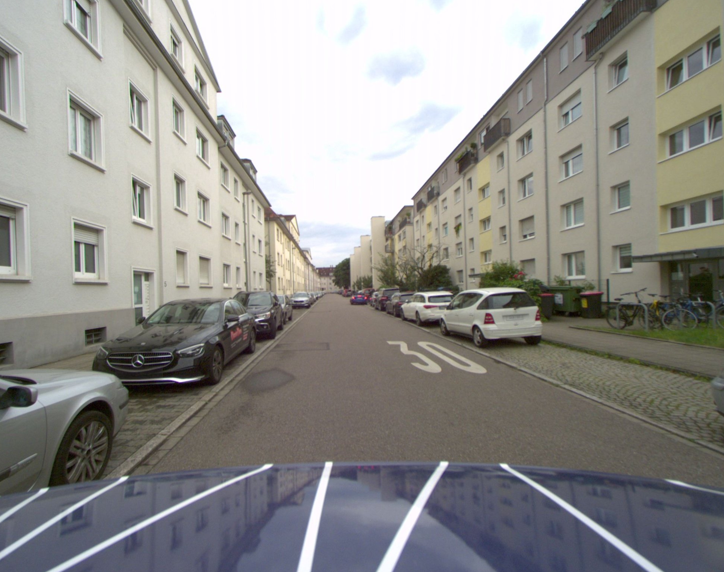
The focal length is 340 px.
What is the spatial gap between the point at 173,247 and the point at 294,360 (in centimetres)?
812

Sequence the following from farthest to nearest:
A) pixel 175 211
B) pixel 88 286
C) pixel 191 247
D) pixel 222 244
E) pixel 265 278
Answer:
pixel 265 278 > pixel 222 244 > pixel 191 247 > pixel 175 211 > pixel 88 286

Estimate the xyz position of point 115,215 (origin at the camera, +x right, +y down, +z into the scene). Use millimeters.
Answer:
(-7159, -2034, 9235)

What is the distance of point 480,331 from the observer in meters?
9.32

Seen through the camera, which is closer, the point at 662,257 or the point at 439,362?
the point at 439,362

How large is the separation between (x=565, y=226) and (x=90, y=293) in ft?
72.5

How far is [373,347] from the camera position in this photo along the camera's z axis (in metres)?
10.1

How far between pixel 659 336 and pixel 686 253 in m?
6.74

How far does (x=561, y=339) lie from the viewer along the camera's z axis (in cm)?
1058

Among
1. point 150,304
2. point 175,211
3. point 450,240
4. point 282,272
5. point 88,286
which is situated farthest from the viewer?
point 282,272

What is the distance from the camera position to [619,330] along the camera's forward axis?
36.0 feet

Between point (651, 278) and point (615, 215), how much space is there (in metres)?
3.34

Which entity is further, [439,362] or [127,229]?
[127,229]

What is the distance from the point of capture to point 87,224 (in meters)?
8.07

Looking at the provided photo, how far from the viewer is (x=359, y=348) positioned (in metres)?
9.91

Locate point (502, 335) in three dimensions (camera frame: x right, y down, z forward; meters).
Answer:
(3.50, 1.29, 9.08)

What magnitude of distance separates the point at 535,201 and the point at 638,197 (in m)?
7.25

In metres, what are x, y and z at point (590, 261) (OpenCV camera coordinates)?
(11.22, -1.19, 18.29)

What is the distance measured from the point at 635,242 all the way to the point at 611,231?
140 cm

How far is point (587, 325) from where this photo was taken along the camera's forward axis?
13441 mm

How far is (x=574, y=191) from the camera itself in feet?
63.1

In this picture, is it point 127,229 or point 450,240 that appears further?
point 450,240

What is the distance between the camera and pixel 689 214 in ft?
45.5
